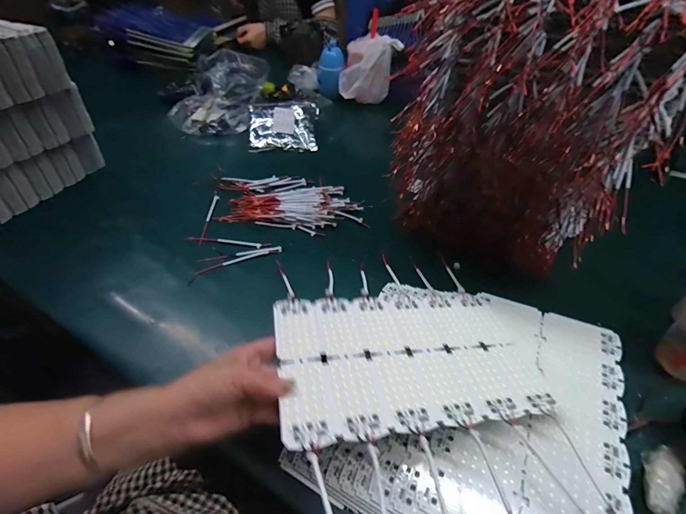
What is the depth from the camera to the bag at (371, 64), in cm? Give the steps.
Edges: (383, 35), (360, 103)
Physical size across the line of sight ~ 19.7 cm
Size in pixels = sqrt((383 - 360)**2 + (103 - 35)**2) = 72 px
Focal length ~ 350 px
Depth = focal length * physical size / size in pixels = 350 * 19.7 / 72 = 95.8 cm
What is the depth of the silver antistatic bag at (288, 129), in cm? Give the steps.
Edges: (249, 116), (318, 116)
Physical size across the line of sight ~ 16.7 cm
Size in pixels = 318 - 249 = 69 px
Depth = focal length * physical size / size in pixels = 350 * 16.7 / 69 = 84.7 cm
